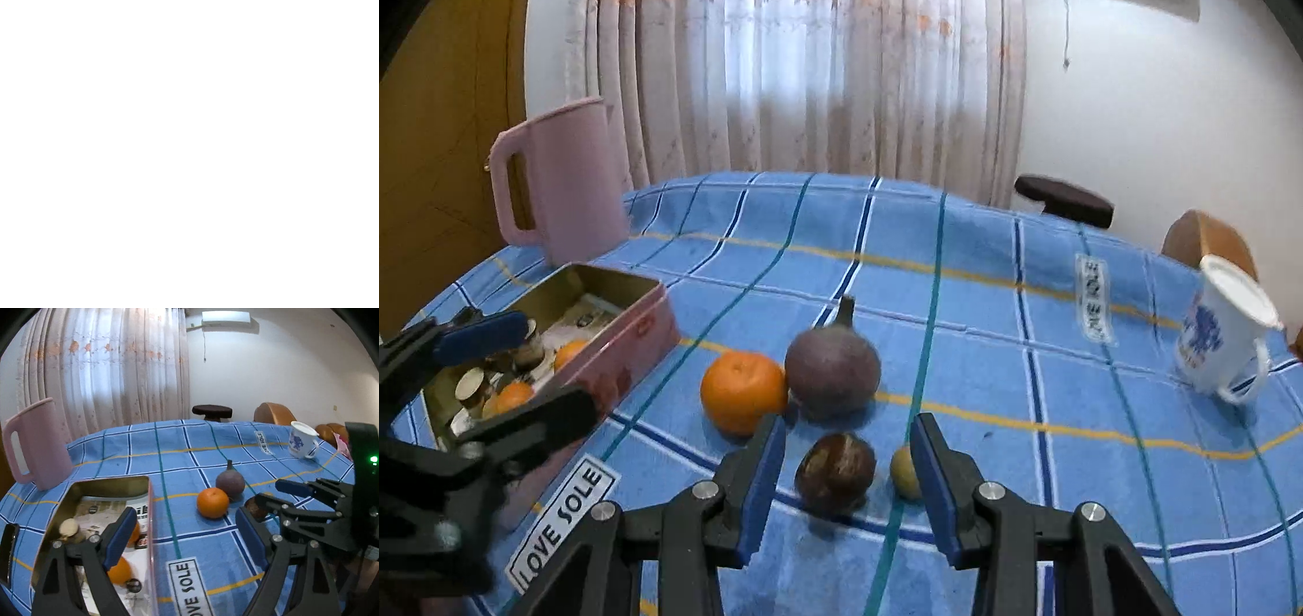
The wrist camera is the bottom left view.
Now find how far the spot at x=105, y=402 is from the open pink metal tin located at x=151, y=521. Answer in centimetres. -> ~120.0 centimetres
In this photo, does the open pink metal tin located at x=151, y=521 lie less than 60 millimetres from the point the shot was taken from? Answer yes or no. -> no
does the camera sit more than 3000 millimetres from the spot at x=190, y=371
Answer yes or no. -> no
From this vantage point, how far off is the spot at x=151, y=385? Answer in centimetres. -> ~140.0 centimetres
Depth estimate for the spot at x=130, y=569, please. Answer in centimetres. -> ~12.3 centimetres
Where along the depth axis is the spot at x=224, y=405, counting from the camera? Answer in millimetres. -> ~2286 millimetres
